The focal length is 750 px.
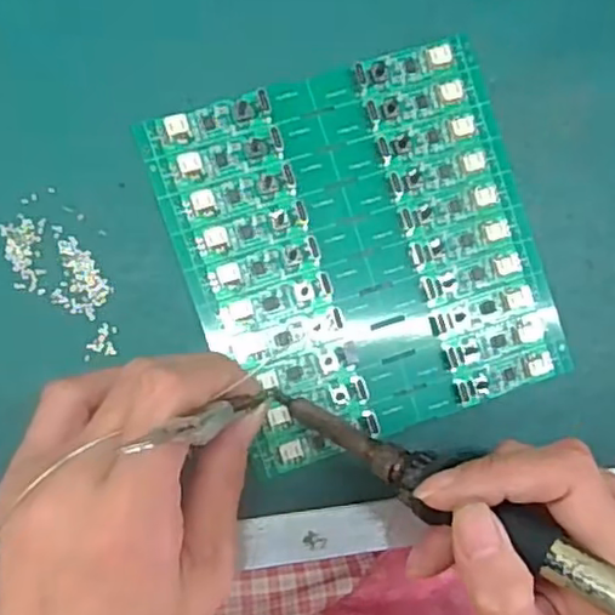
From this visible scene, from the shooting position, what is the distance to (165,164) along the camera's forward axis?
0.299m

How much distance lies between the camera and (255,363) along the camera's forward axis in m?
0.292

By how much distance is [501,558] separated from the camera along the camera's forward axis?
0.212 m

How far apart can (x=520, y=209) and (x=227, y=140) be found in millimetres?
118

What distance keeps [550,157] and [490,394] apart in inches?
3.92

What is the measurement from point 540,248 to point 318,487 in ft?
0.433

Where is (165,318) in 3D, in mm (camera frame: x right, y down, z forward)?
(-53, 5, 294)

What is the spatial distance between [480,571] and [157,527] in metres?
0.095

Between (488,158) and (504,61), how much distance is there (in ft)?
0.131

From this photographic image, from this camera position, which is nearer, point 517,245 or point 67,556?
point 67,556

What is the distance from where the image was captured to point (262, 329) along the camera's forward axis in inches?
11.57

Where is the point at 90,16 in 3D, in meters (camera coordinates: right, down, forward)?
(-0.077, -0.103, 0.303)

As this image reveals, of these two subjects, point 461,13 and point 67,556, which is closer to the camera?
point 67,556

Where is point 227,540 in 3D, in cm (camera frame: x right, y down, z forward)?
(-2.6, 7.6, 24.2)

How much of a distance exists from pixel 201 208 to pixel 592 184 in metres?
0.158

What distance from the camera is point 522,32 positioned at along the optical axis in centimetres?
31.7

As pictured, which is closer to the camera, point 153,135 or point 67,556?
point 67,556

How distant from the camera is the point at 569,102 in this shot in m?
0.316

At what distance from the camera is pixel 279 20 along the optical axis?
0.313 m

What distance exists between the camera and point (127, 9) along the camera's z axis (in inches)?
11.98

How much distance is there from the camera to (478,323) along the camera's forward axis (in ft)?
0.987
